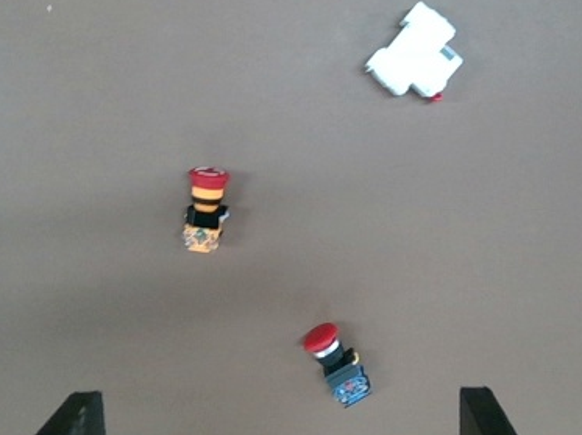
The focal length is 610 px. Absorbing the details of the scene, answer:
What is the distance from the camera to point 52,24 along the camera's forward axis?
0.57m

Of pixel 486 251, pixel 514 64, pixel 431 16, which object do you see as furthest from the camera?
pixel 486 251

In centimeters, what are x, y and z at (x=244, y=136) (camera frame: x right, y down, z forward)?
(-4.5, -8.0, 59.0)

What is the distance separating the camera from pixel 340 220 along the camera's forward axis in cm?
60.3

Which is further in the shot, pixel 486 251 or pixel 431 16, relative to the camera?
pixel 486 251

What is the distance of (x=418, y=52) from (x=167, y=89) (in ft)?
0.79

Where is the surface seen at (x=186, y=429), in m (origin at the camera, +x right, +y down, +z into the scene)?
(-0.108, 0.220, 0.649)

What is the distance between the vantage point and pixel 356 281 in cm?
61.4

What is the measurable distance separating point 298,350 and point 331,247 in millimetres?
113

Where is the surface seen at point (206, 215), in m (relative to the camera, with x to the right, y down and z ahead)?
(-0.079, -0.002, 0.579)

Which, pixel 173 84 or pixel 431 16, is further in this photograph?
pixel 173 84

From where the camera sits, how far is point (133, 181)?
601 mm

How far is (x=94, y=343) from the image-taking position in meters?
0.63

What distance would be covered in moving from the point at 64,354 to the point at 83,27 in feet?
1.08

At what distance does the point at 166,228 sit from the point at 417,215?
0.25m

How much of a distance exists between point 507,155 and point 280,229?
0.780 feet

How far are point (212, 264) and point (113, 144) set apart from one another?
15.3 centimetres

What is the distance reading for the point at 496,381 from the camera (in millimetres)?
629

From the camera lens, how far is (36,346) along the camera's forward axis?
2.088 ft

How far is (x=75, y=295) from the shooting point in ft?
2.05

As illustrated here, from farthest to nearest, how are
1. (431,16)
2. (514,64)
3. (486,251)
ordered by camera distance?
(486,251) > (514,64) > (431,16)

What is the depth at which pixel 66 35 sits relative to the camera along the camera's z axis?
0.58 m

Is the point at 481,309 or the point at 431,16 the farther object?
the point at 481,309
